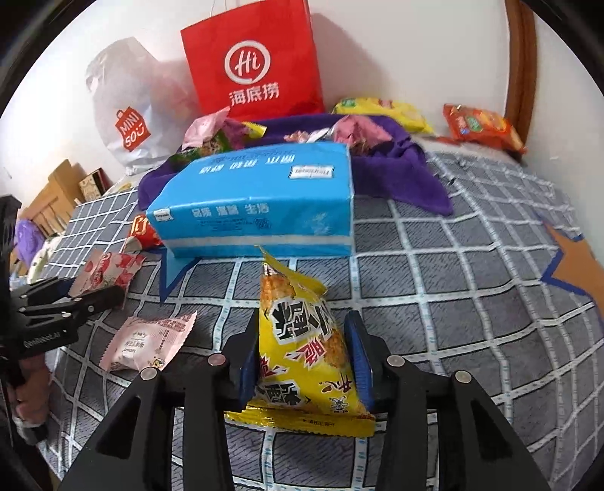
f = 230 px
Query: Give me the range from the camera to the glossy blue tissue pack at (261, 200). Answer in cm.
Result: 13.3 cm
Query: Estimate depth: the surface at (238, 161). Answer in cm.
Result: 16.6 cm
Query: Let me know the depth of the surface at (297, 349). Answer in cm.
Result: 8.4 cm
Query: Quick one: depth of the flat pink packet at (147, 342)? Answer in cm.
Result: 11.0 cm
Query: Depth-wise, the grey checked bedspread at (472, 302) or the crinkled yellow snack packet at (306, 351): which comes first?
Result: The crinkled yellow snack packet
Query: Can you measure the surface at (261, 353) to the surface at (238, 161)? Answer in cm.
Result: 14.3 cm
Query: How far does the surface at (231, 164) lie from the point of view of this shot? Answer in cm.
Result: 16.4 cm
